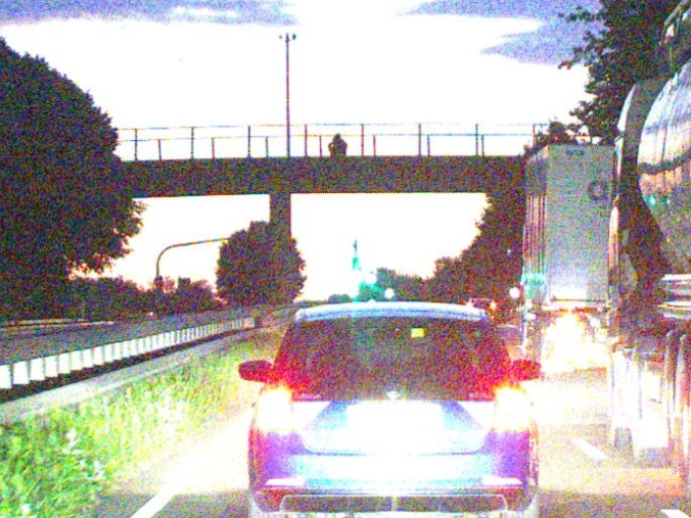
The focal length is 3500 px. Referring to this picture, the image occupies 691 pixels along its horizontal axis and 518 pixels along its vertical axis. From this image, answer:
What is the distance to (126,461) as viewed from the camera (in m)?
24.6

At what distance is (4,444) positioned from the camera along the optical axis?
2123cm

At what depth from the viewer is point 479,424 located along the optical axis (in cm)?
1877

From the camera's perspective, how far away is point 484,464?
18.6 meters

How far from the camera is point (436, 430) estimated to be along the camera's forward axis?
61.4 feet

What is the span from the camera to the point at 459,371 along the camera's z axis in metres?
18.8

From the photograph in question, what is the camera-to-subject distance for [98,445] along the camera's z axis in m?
24.4

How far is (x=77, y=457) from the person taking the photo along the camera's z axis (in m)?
23.1

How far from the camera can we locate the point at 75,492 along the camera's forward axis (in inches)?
870
